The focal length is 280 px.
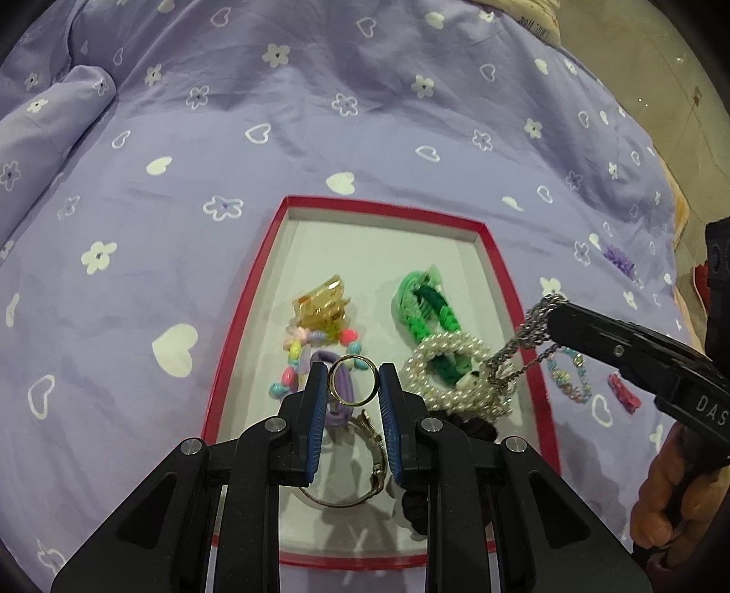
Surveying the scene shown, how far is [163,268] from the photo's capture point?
0.653ft

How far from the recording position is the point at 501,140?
40.4cm

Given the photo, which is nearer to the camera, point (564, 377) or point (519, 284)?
point (564, 377)

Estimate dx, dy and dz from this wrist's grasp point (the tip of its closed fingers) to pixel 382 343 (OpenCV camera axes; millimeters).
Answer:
(22, -3, 70)

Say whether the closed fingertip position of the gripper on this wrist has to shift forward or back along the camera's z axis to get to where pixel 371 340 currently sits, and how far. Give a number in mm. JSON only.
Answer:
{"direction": "forward", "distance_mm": 71}

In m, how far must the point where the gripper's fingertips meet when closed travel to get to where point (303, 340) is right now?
0.069

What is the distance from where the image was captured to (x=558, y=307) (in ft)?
0.345

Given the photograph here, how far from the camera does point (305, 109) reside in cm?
33.4

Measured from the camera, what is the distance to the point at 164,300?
0.183 m

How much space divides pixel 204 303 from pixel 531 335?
0.212 m

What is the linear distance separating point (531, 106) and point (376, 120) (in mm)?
328

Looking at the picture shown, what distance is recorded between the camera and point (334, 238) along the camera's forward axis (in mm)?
263

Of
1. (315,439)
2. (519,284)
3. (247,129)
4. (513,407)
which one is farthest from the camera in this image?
(247,129)

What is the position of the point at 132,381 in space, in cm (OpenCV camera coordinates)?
(-14.9, 5.5, 14.2)

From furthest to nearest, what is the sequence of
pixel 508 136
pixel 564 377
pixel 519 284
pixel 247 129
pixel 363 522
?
pixel 508 136, pixel 247 129, pixel 519 284, pixel 564 377, pixel 363 522

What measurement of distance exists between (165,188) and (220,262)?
145mm

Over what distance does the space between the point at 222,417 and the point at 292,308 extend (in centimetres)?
9.6

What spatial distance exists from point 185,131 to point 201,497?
1.428 feet

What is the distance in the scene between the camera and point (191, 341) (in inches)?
6.74

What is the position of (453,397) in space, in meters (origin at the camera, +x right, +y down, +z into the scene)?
(0.064, 0.062, 0.164)

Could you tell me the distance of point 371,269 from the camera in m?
0.245

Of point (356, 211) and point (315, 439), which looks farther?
point (356, 211)

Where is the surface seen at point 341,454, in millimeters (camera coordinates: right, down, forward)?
(-6, 91, 148)

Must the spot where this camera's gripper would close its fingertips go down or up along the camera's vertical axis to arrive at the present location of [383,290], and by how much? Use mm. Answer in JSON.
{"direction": "up", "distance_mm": 42}

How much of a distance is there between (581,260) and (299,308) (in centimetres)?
40.7

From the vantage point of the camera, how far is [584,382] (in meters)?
0.197
